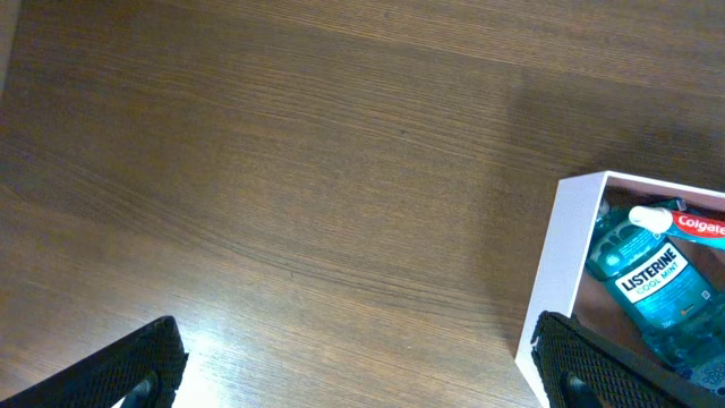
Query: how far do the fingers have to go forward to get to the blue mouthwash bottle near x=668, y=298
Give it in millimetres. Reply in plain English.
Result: Depth-wise, along the approach, the blue mouthwash bottle near x=668, y=298 lies in front of the fingers by 178 mm.
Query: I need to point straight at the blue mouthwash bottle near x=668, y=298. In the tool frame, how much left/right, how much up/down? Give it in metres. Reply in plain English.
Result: To center the blue mouthwash bottle near x=668, y=298 on the tool axis, the gripper moves 0.265 m to the right and 0.140 m down.
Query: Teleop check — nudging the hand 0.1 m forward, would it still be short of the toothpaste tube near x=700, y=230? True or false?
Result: True
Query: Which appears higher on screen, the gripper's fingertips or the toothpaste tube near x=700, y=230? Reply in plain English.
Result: In the picture, the toothpaste tube near x=700, y=230 appears higher than the gripper's fingertips.
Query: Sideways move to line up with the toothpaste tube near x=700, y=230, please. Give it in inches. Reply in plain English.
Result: Lining my fingers up with the toothpaste tube near x=700, y=230 takes a sideways move of 10.9 in to the right.
